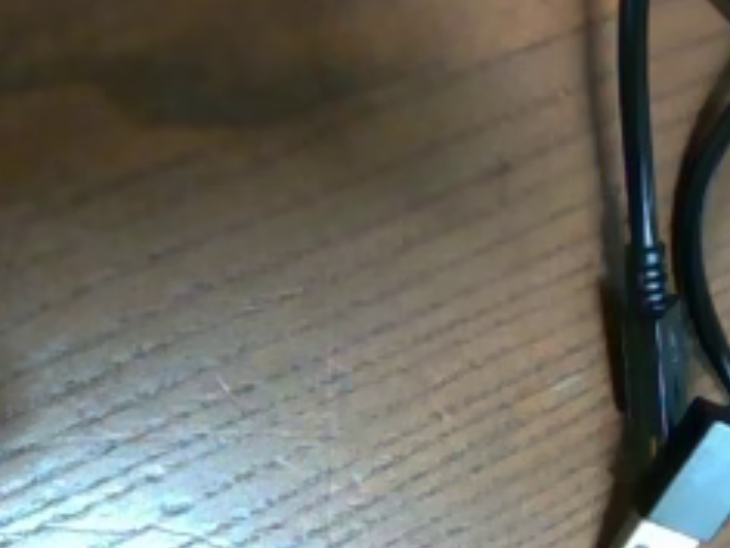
**Question:** What's the camera depth reading for pixel [443, 472] in cm? No need to be exact. Leave out the unit.
**Answer:** 15

**Question:** Pixel [400, 366] is how far from the camera in cm? No need to be exact. Leave out the unit.
**Answer:** 15

**Question:** how far away is pixel [174, 184] from pixel [443, 472]
Report lengths in cm. No need to be exact. Leave out the unit.
**Answer:** 6

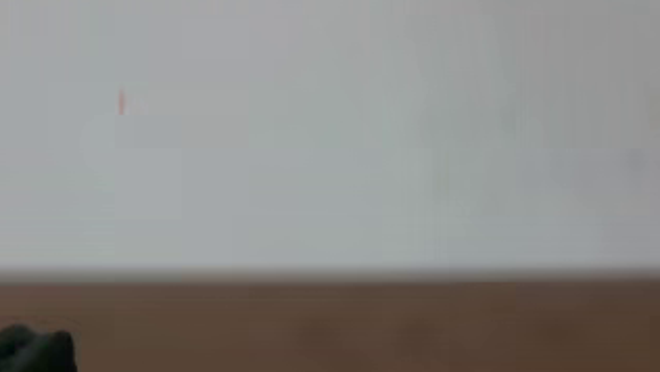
**Question:** What's the camera depth reading for pixel [575, 63] in cm? No need to be exact. Leave out the unit.
**Answer:** 59

**Question:** Pixel [402, 324] is how far from the camera in cm? No need to be exact. Leave out the unit.
**Answer:** 58

**Question:** how far away is pixel [341, 70] from pixel [128, 207]
Report lengths in cm. No need to be exact. Leave out the unit.
**Answer:** 24

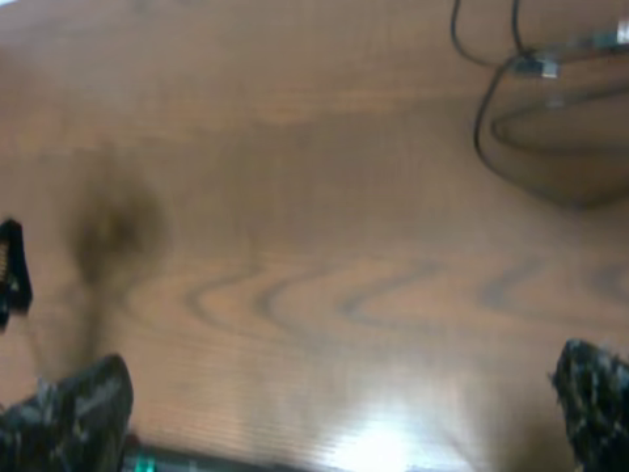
**Question:** What's the camera depth reading for pixel [528, 393] in cm? No need to be exact. Leave out the unit.
**Answer:** 36

**Question:** Pixel [316, 126] is how far from the camera in cm? No need to be exact. Leave out the unit.
**Answer:** 50

**Question:** how far away is pixel [138, 367] from pixel [92, 63]
Report lengths in cm. No need to be exact. Leave out the unit.
**Answer:** 48

